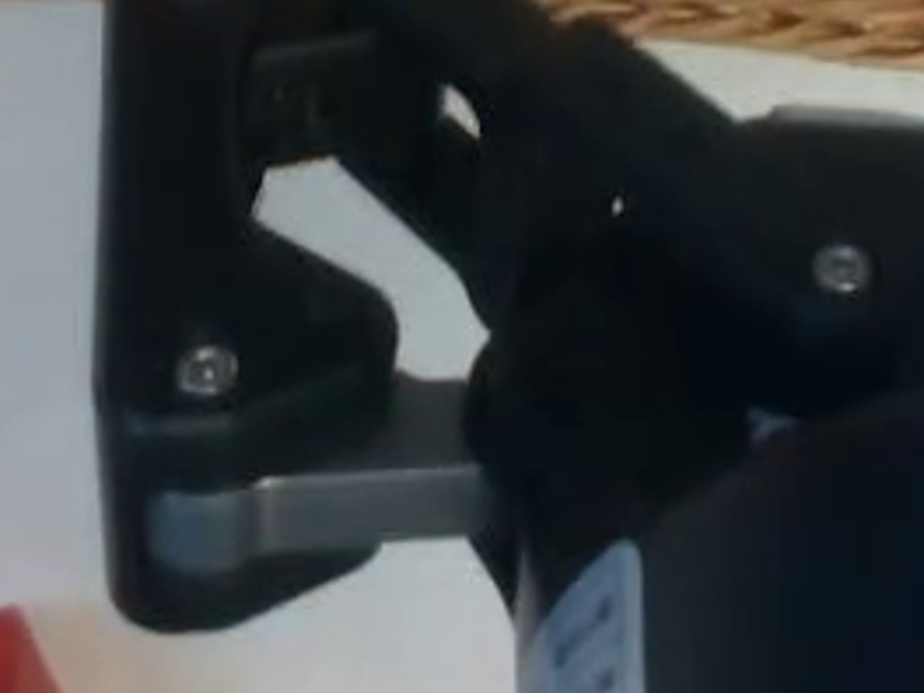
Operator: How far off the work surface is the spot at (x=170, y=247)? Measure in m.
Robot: roughly 0.225 metres
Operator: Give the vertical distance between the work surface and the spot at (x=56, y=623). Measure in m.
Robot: roughly 0.000 metres
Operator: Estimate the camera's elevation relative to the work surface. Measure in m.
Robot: roughly 0.349 metres
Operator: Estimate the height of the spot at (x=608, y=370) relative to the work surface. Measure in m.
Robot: roughly 0.245 metres
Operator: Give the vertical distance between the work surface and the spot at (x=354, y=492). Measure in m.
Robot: roughly 0.242 metres
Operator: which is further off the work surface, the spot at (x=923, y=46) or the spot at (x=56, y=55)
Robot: the spot at (x=923, y=46)
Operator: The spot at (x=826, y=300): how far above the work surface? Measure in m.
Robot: roughly 0.250 metres
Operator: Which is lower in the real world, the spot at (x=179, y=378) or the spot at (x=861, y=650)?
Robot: the spot at (x=179, y=378)
